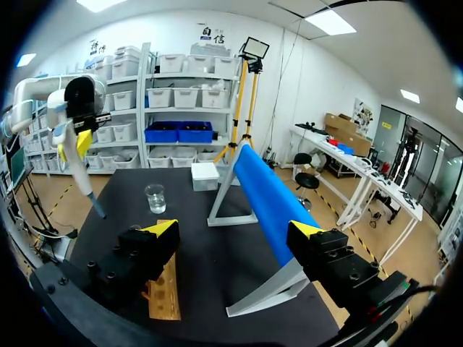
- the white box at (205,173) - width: 11 centimeters
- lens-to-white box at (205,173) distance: 61 centimeters
